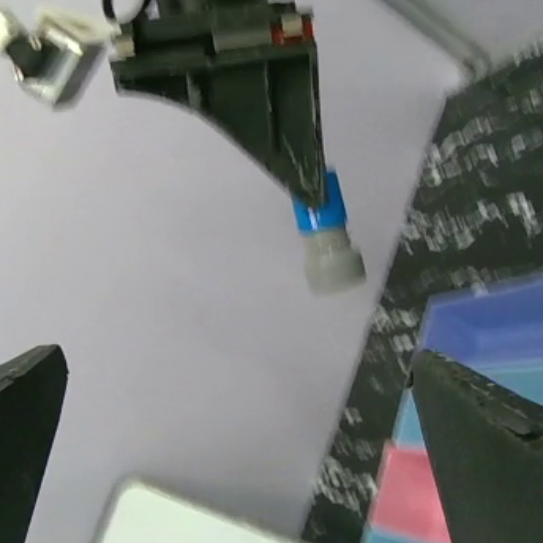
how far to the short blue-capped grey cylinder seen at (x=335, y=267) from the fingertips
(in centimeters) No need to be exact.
About 18 cm

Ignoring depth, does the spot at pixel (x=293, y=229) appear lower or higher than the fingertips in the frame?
Higher

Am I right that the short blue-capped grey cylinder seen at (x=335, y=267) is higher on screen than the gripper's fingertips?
Yes

